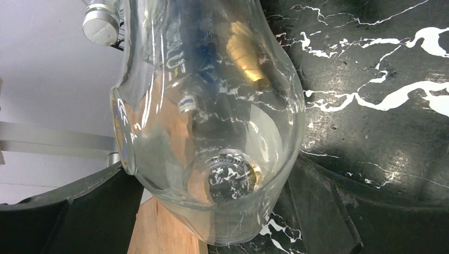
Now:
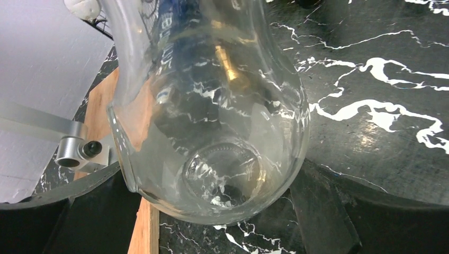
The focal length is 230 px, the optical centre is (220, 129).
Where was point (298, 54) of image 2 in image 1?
[327, 38]
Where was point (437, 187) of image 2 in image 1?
out of view
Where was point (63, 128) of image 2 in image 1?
[108, 146]
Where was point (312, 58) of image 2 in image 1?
[345, 40]
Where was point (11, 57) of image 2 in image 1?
[57, 84]
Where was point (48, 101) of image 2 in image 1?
[94, 118]
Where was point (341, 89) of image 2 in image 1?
[385, 72]
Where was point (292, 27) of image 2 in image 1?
[317, 7]
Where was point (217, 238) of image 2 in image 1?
[264, 244]
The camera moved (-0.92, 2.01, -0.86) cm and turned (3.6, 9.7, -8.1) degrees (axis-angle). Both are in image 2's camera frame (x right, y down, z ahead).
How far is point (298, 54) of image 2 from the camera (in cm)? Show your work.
In image 1: (327, 38)
Lens distortion: small
Corrected for the turn = (327, 38) rotated by (-3.6, -9.7, 8.1) degrees = (291, 71)
Disparity in y = 71 − 54 = 17 px
Pixels from centre = 71 − 129 = -58 px
Depth = (focal length × move down − pixels from centre × move ahead) ÷ disparity = (230 × 2.01 − (-58) × (-0.86)) ÷ 17 = (462.3 − 49.88) ÷ 17 = 412.42 ÷ 17 = 24.3 cm
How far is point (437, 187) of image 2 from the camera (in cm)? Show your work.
In image 1: out of view, so can't triangulate
Depth by eye ≈ 14.8 cm
